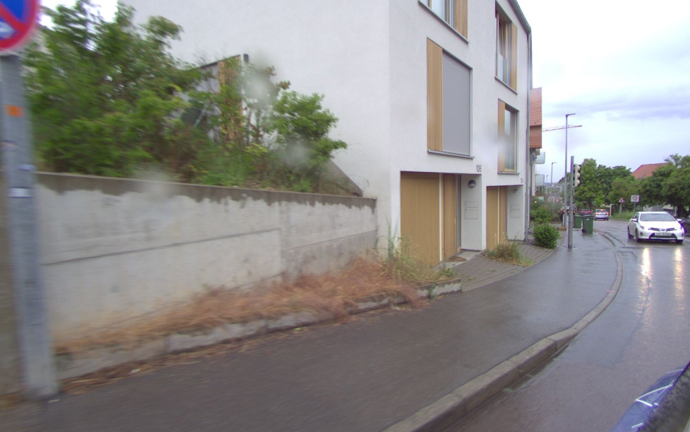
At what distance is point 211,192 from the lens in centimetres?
416

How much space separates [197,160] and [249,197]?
0.78m

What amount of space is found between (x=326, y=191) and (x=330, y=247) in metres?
1.12

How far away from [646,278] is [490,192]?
4.88 meters

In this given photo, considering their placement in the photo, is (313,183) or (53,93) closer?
(53,93)

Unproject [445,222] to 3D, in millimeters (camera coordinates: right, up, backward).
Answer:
(2698, -171, -10087)

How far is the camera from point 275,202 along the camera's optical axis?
4959mm

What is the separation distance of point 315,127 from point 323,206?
1.27 metres

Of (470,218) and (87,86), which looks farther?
(470,218)

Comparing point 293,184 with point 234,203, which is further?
point 293,184

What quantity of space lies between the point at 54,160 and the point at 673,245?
22.6 metres

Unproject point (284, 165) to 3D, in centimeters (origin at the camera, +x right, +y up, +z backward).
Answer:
(-99, 79, -618)

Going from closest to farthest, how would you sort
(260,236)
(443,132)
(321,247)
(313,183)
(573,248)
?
(260,236), (321,247), (313,183), (443,132), (573,248)

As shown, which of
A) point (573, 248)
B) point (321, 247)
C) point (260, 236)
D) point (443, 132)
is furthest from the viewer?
point (573, 248)

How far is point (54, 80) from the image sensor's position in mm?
3639

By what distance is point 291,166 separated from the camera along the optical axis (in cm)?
634

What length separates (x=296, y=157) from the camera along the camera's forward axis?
6.32 metres

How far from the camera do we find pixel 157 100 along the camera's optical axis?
3.86m

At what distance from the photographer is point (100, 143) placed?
13.2 ft

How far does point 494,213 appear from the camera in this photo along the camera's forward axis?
1313cm

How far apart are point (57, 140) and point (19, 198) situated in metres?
1.47

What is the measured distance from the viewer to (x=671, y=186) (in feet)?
123

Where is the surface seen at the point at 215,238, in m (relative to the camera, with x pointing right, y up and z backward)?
(-1.44, -0.24, -4.20)
